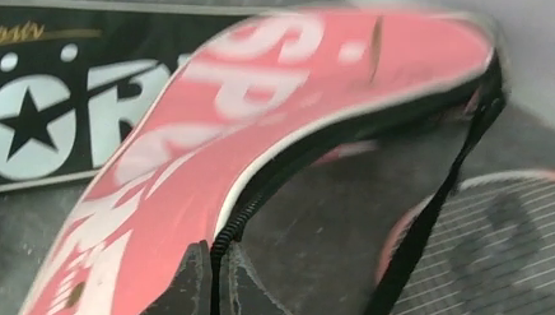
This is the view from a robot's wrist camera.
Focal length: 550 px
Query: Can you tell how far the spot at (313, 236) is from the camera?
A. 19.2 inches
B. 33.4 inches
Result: A
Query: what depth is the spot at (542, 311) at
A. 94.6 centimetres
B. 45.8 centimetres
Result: B
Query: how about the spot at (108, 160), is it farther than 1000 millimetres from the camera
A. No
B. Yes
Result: A
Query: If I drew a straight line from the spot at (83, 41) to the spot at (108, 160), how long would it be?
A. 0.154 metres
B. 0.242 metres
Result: A
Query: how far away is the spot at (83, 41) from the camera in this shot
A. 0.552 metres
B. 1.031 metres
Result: A
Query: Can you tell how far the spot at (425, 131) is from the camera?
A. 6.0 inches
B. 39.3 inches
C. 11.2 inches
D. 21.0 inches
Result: D
